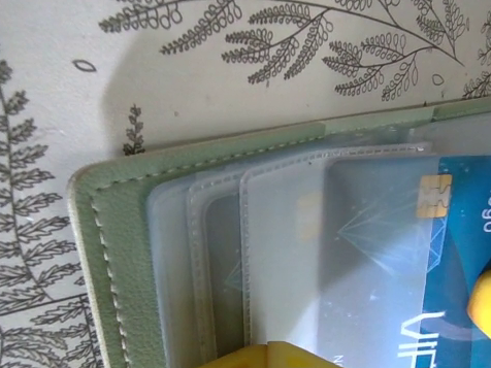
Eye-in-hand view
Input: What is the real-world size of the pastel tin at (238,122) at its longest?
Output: No pastel tin in view
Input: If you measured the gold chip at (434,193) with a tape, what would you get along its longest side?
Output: 1.1 centimeters
